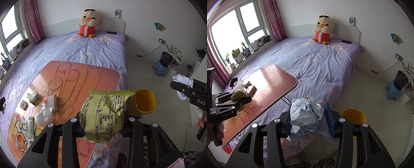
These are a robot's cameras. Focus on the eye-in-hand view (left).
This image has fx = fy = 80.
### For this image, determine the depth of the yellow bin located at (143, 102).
approximately 760 mm

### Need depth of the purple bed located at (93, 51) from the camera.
approximately 808 mm

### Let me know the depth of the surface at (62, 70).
approximately 293 mm

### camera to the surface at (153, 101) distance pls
approximately 607 mm

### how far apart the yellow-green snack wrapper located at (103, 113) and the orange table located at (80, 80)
approximately 201 mm

